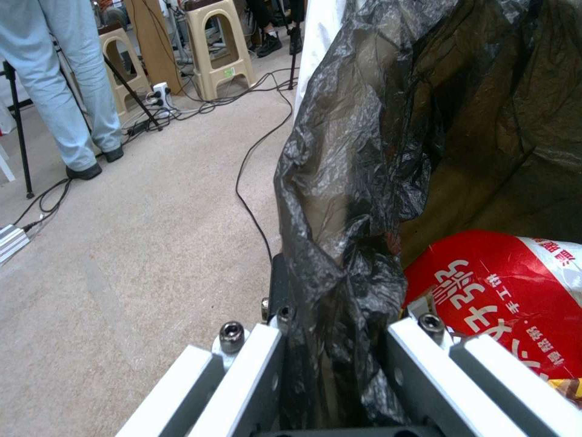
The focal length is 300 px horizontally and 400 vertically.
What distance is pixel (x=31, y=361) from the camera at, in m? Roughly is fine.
0.70
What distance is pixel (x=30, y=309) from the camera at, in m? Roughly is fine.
0.83
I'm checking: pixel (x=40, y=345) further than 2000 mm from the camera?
No.
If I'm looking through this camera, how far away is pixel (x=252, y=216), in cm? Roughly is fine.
93
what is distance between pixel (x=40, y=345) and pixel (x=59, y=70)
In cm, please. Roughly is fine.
98
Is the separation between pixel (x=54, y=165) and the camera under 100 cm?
No.
